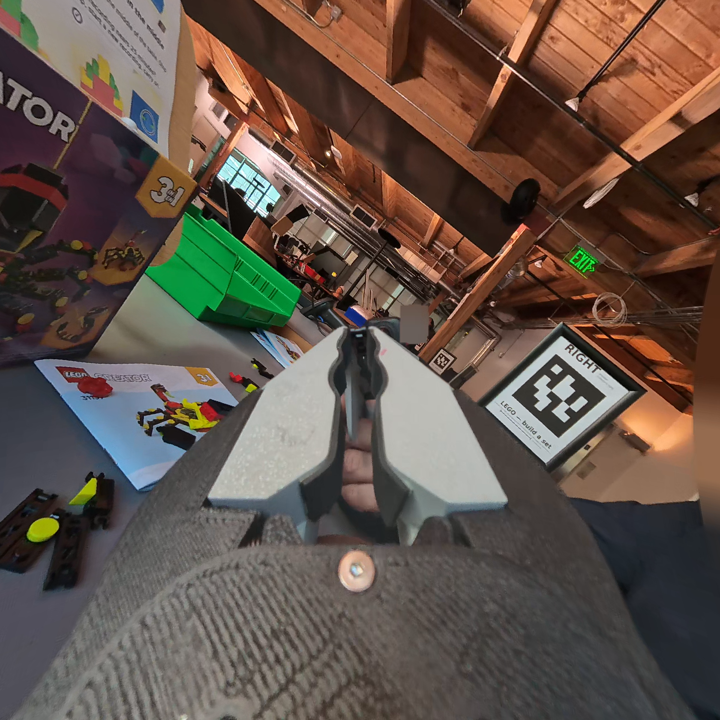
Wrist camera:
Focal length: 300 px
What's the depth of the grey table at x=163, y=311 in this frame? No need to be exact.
35 cm
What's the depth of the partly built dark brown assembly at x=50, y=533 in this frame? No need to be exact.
11 cm
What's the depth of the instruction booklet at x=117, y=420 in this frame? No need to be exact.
17 cm
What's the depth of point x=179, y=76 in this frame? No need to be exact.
29 cm
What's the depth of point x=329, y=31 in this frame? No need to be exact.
345 cm
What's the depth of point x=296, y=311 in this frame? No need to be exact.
86 cm
